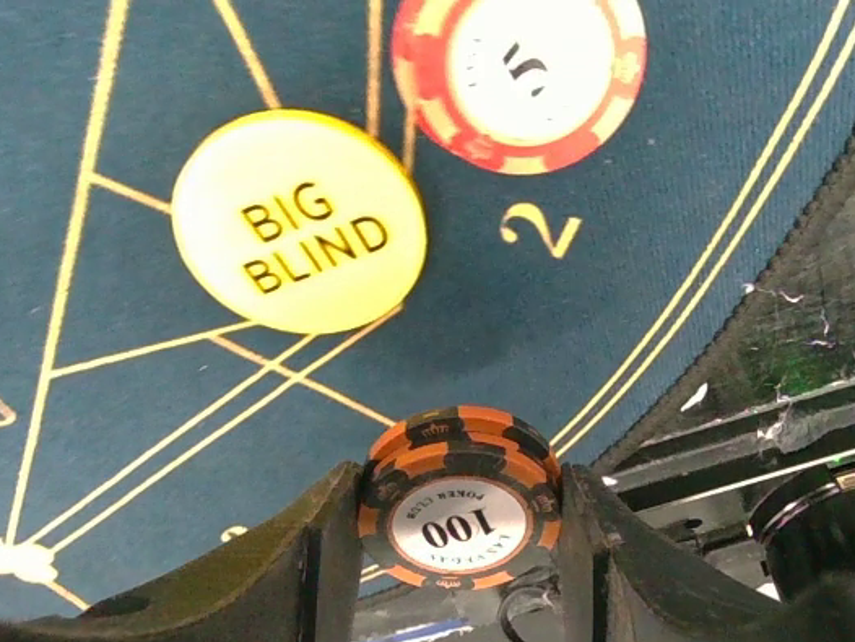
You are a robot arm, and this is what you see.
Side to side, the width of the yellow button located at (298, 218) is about 0.05 meters.
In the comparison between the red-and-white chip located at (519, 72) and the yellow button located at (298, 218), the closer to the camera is the red-and-white chip.
